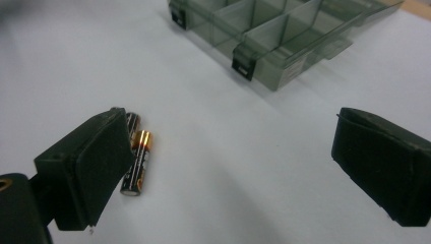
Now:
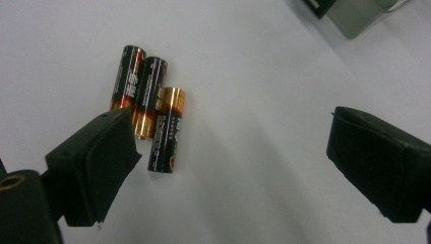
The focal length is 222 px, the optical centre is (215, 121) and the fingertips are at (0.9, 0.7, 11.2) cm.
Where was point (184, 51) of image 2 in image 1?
[154, 109]
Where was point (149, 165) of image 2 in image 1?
[122, 186]
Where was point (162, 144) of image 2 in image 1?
[132, 170]
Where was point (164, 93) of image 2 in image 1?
[136, 135]
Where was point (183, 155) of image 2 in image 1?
[150, 181]
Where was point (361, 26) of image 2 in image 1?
[276, 81]
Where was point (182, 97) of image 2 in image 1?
[150, 137]
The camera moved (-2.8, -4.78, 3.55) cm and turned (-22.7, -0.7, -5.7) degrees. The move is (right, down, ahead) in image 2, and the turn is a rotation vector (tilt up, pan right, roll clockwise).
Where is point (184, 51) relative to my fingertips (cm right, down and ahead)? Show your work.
Match in image 1: (154, 109)
Lens distortion: small
Corrected for the turn = (154, 109) rotated by (22.7, 0.7, 5.7) degrees = (157, 7)
Parallax in y = 7 - 51 = -44 px
Pixels from centre = 7 - 121 = -114 px
Depth = (focal length * move down - pixels from centre * move ahead) / parallax = (222 * (-4.78) - (-114) * 3.55) / (-44) = (-1061.16 - (-404.7)) / (-44) = -656.46 / (-44) = 14.9 cm
Right of the camera = (x - centre x) * depth / focal length = (184 - 215) * 14.9 / 222 = -2.1 cm
Down from the camera = (y - centre y) * depth / focal length = (51 - 121) * 14.9 / 222 = -4.7 cm
Offset = (right, down, depth) - fingertips = (-2.1, -4.7, 14.9) - (0.9, 0.7, 11.2) = (-3.0, -5.4, 3.7) cm
Between the fingers? no
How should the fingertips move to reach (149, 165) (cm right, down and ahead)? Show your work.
Match in image 1: (122, 186)
Lens distortion: small
Corrected for the turn = (122, 186) rotated by (22.7, 0.7, 5.7) degrees = (126, 87)
Parallax in y = 87 - 165 = -78 px
Pixels from centre = 87 - 121 = -34 px
Depth = (focal length * move down - pixels from centre * move ahead) / parallax = (222 * (-4.78) - (-34) * 3.55) / (-78) = (-1061.16 - (-120.7)) / (-78) = -940.46 / (-78) = 12.1 cm
Right of the camera = (x - centre x) * depth / focal length = (149 - 215) * 12.1 / 222 = -3.6 cm
Down from the camera = (y - centre y) * depth / focal length = (165 - 121) * 12.1 / 222 = 2.4 cm
Offset = (right, down, depth) - fingertips = (-3.6, 2.4, 12.1) - (0.9, 0.7, 11.2) = (-4.5, 1.7, 0.9) cm
Between the fingers? no
